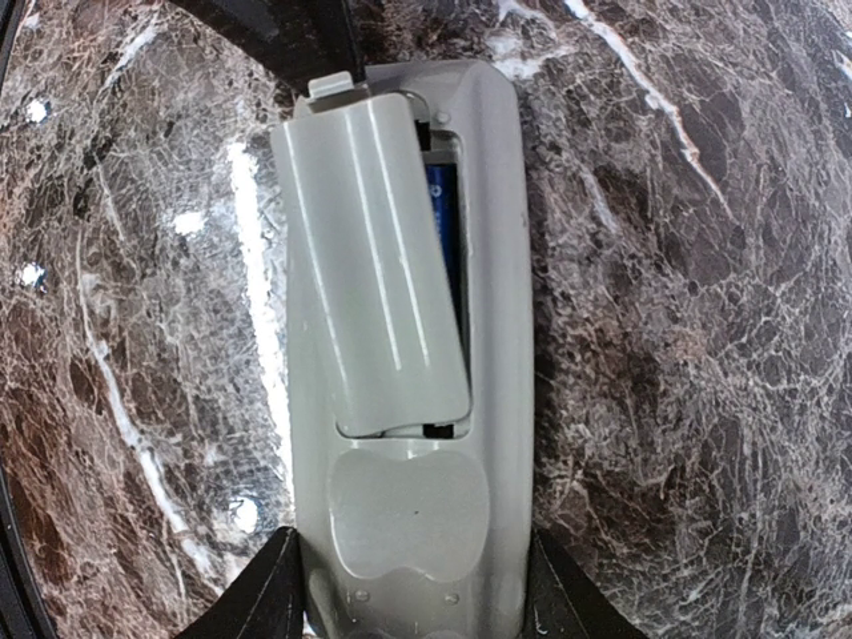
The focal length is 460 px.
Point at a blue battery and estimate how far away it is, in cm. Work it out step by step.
Pixel: (442, 176)
Edges: (440, 163), (459, 293)
Apparent size = √((459 - 440)² + (293 - 163)²) = 131 px
True size ≈ 2.4 cm
Depth = focal length · true size / apparent size = 460 · 2.4 / 131 = 8.4 cm
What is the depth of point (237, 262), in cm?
10.7
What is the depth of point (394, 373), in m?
0.08
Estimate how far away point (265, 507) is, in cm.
10.2
